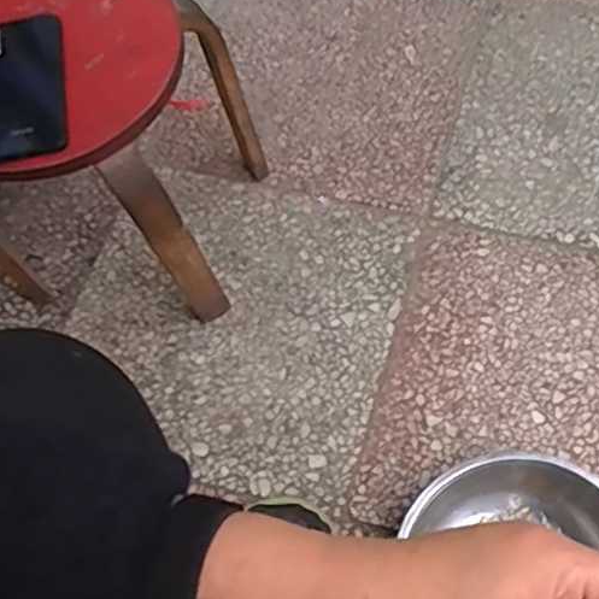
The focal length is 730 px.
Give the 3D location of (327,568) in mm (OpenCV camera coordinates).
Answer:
(10, 95, 253)

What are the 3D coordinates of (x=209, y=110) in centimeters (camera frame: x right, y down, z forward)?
(-11.9, -26.2, 109.1)

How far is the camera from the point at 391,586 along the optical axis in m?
0.245

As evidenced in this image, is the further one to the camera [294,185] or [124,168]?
[294,185]

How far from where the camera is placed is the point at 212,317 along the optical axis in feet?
3.008

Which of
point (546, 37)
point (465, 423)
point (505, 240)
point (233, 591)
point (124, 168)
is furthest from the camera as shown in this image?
point (546, 37)

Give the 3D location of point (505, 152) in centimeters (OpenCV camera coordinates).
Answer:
(28.1, -19.6, 98.3)

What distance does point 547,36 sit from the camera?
1.072m

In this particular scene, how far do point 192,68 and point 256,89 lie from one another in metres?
0.094

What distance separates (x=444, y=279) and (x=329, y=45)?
1.423 ft

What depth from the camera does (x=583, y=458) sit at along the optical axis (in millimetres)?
772

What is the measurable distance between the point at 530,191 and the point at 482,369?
10.35 inches

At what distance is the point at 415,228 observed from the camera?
3.119 feet

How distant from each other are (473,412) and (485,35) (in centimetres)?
59.1

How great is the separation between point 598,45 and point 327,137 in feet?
1.370

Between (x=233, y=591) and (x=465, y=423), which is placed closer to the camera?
(x=233, y=591)

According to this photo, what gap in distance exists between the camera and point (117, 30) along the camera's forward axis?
0.754m

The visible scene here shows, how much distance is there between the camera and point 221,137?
1.054 metres

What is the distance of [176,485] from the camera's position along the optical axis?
284 millimetres

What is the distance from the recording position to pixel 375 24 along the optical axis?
113.8 centimetres

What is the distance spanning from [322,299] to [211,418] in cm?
19.7

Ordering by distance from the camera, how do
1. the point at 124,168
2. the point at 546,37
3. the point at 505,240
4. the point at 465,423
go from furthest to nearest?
the point at 546,37, the point at 505,240, the point at 465,423, the point at 124,168
